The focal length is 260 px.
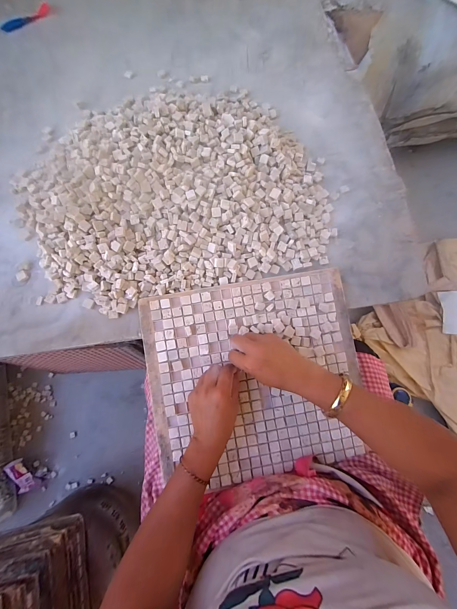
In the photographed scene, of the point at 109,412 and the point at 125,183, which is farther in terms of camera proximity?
the point at 109,412

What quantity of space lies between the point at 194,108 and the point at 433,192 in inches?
49.20

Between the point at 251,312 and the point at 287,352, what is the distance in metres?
0.106

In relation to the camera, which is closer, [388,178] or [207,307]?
[207,307]

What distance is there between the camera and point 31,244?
48.5 centimetres

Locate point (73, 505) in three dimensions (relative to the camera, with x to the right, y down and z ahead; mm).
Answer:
(-375, 486, 632)

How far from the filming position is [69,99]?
572 mm

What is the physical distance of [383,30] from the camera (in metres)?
0.740

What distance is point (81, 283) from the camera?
0.459 meters

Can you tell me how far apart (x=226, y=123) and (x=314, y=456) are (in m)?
0.607

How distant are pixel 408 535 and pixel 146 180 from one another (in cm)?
68.3

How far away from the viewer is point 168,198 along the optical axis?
0.450m

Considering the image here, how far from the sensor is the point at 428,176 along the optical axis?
1200mm

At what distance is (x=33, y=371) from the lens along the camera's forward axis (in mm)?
909

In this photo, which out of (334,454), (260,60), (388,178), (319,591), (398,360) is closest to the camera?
(319,591)

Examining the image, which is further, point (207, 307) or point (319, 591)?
point (207, 307)

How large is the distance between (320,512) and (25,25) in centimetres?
114.7

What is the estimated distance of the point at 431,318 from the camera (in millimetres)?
924

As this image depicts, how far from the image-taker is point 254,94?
0.596 metres

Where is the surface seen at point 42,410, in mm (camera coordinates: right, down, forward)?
(-625, 357, 878)

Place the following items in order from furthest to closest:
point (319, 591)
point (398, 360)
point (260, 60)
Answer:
point (398, 360)
point (260, 60)
point (319, 591)

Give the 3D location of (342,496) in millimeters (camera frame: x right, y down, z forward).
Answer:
(156, 263, 357)

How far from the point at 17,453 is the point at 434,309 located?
1482 millimetres
